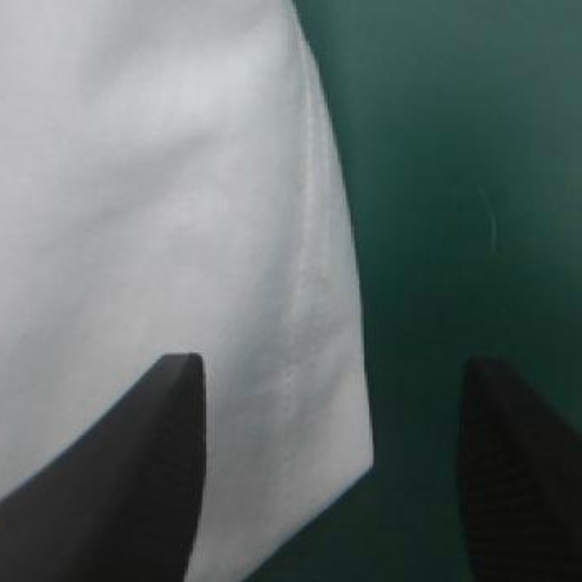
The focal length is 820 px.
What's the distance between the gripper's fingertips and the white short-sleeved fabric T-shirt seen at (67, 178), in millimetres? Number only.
77
